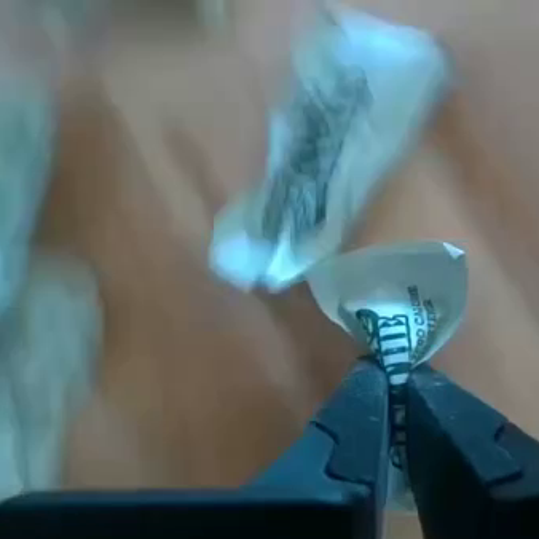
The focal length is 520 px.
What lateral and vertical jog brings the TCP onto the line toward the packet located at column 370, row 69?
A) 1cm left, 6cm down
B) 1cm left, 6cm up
B
